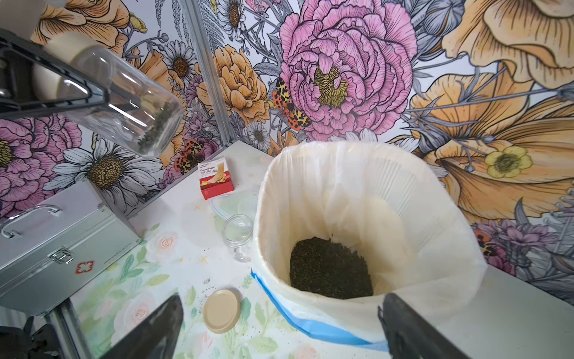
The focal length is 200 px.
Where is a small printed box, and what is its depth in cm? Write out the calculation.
Location: (216, 183)
Endpoints: (200, 182), (229, 174)
Size in the image = sqrt((229 - 200)^2 + (182 - 174)^2) = 30 px
Actual size: about 10.1 cm
Depth = focal length * actual size / size in the image = 200 * 10.1 / 30 = 67.3 cm
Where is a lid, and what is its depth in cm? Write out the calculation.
Location: (222, 308)
Endpoints: (205, 304), (238, 318)
Size in the image = sqrt((238 - 205)^2 + (318 - 304)^2) = 36 px
Actual size: about 8.2 cm
Depth = focal length * actual size / size in the image = 200 * 8.2 / 36 = 45.6 cm
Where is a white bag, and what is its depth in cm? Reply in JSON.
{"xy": [361, 195], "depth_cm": 38.8}
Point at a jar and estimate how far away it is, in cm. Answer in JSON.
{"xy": [240, 243], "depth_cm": 47.3}
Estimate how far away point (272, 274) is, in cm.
21.3
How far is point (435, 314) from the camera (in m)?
0.182
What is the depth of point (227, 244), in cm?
53.0
